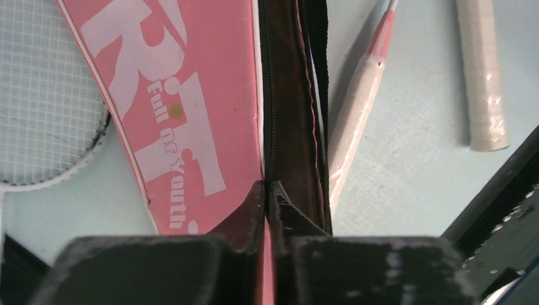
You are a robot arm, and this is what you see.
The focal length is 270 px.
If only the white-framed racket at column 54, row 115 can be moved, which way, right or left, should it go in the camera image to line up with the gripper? right
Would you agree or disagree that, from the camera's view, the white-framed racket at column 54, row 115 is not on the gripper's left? disagree
